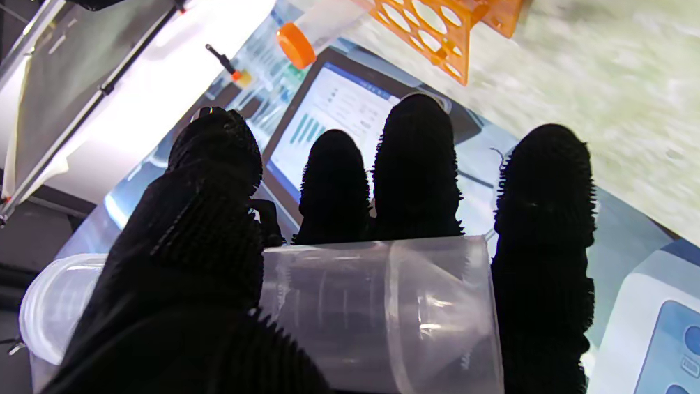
Of the surface at (x=312, y=37) and the surface at (x=91, y=96), the camera is closer to the surface at (x=312, y=37).
The camera sees the surface at (x=361, y=73) at a depth of 33.7 inches.
Looking through the camera, the surface at (x=108, y=47) is about 55.4 inches away.
Along the camera's viewing axis, the surface at (x=551, y=9) is 9.7 inches out.
As far as I can tell, the surface at (x=318, y=13) is 11.3 inches from the camera.
The surface at (x=632, y=73) sits 9.3 inches from the camera.
Between the surface at (x=318, y=13) and the surface at (x=551, y=9), the distance is 6.0 inches.
